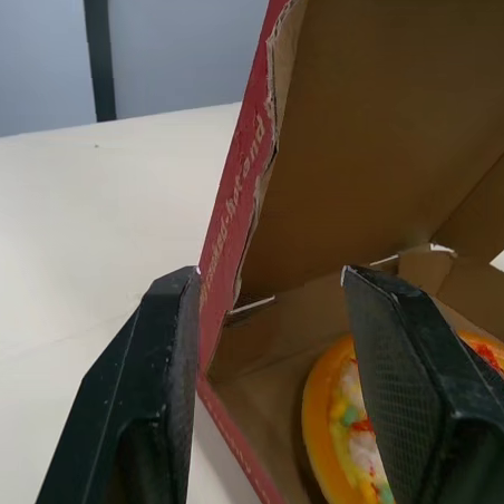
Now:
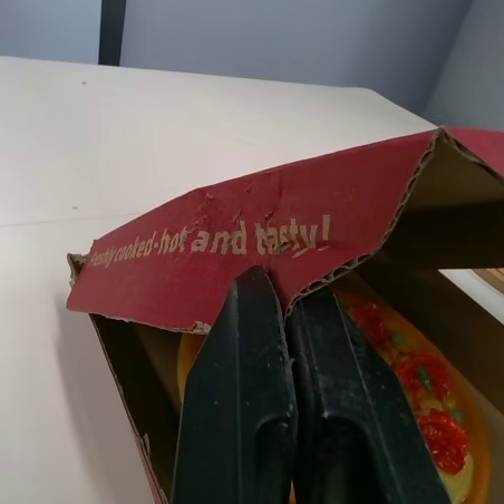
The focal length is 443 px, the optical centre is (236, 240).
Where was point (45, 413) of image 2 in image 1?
out of view
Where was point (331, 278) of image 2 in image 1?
on the gripper
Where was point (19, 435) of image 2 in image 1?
out of view
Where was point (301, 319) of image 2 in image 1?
on the gripper
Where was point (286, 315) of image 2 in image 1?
on the gripper
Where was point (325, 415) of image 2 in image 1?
on the gripper
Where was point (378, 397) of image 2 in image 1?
on the gripper
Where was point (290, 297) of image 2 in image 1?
on the gripper
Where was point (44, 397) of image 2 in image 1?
out of view
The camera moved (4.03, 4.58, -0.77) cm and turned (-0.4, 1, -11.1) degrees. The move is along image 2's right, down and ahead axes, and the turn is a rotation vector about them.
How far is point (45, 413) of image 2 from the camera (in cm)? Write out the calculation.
Same point in image 1: out of view, so can't triangulate
Depth by eye: about 20.5 cm
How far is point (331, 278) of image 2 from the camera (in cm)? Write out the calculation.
Same point in image 1: it moves with the camera, so can't triangulate
Depth by eye: about 7.9 cm
